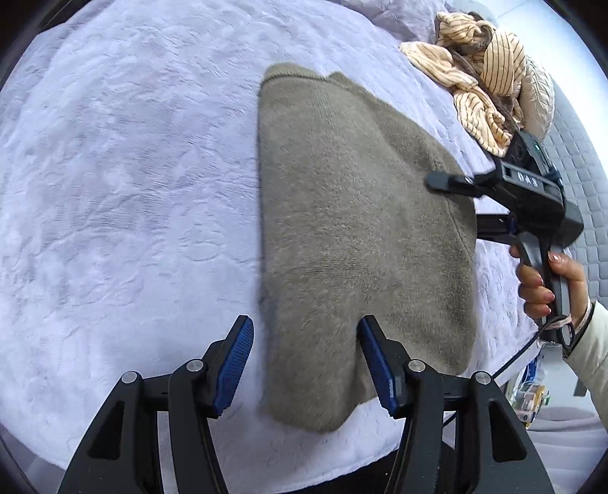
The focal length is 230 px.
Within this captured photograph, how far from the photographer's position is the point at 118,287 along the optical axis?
0.116 metres

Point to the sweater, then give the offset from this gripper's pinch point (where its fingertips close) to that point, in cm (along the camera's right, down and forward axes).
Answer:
[357, 236], offset (3.4, -4.9, 1.5)

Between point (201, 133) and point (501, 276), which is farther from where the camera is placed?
point (501, 276)

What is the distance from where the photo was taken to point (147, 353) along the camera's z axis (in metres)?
0.117

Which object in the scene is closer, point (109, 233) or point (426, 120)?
point (109, 233)

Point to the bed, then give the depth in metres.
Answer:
(125,198), 0.124 metres

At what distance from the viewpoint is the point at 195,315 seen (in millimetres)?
137

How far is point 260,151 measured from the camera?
17.5cm

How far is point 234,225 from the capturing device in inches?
6.28

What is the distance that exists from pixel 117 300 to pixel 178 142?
0.123 m

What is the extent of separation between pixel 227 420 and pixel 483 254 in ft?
1.320

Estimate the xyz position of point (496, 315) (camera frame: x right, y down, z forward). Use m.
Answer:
(0.332, 0.098, 0.297)

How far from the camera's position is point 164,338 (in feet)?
0.407

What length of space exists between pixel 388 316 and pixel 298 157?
0.419 ft

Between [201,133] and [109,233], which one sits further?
[201,133]

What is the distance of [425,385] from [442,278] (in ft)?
0.464

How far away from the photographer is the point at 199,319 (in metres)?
0.137

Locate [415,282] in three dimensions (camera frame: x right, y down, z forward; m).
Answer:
(0.086, 0.018, 0.167)

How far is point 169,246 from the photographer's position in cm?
13.7
